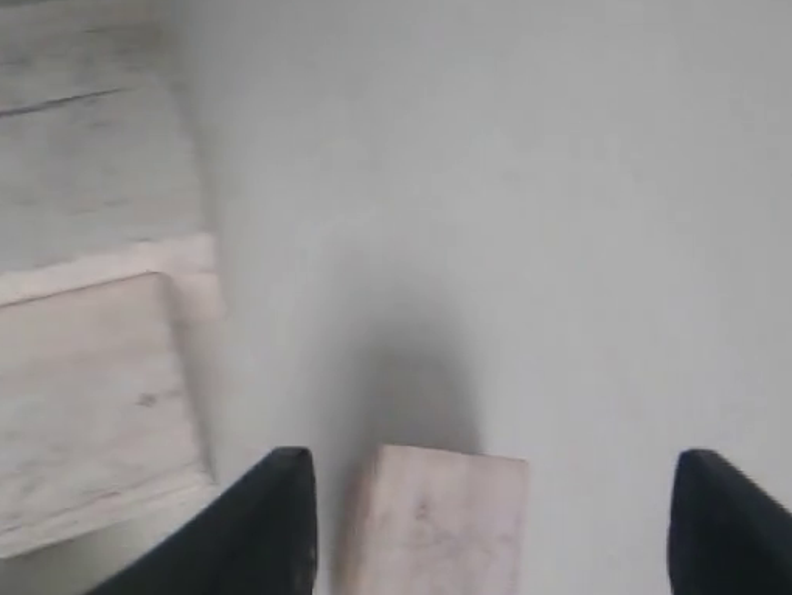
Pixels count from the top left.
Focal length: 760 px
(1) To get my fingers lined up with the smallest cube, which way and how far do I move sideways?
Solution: 17 millimetres to the left
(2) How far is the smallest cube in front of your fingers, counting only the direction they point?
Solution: 92 millimetres
